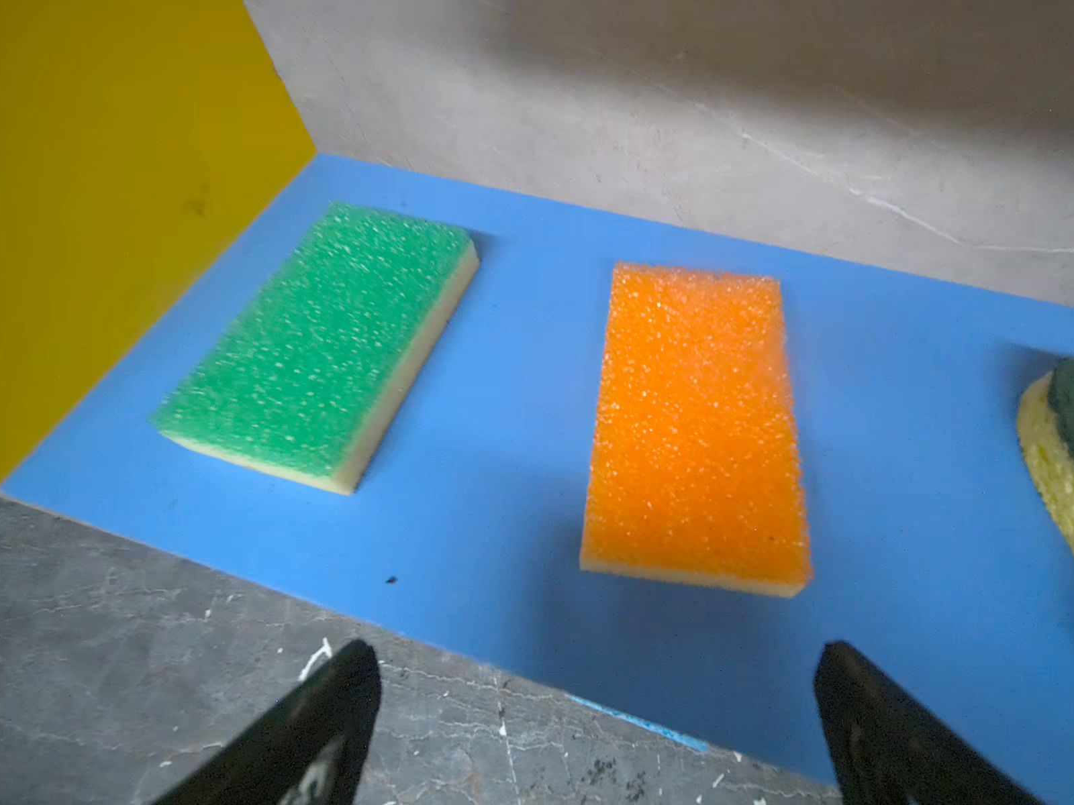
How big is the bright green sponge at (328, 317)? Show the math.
Real span ~ 11.5 cm
Edge pixels: (245, 467), (388, 212)
Span in pixels = sqrt((388 - 245)**2 + (467 - 212)**2) = 292 px
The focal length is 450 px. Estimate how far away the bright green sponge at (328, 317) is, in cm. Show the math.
Distance = focal length * real span / span in pixels = 450 * 11.5 / 292 = 17.7 cm
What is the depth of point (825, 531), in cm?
15.7
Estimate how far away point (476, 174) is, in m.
0.476
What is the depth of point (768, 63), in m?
0.316
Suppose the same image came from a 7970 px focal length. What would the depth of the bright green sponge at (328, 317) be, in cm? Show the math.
Distance = focal length * real span / span in pixels = 7970 * 11.5 / 292 = 313.9 cm
